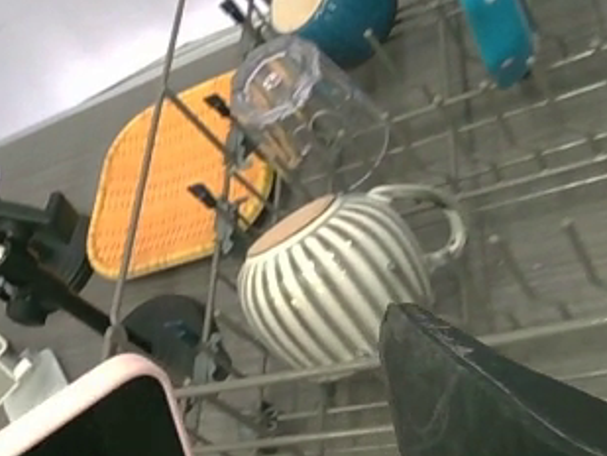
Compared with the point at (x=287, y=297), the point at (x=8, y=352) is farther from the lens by 21.2 centimeters.
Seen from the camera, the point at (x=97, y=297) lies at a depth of 68.1 centimeters.
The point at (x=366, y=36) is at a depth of 54.7 centimeters.
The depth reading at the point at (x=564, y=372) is 43.9 centimeters.
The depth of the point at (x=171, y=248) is 63.8 centimeters.
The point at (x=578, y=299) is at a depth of 45.9 centimeters.
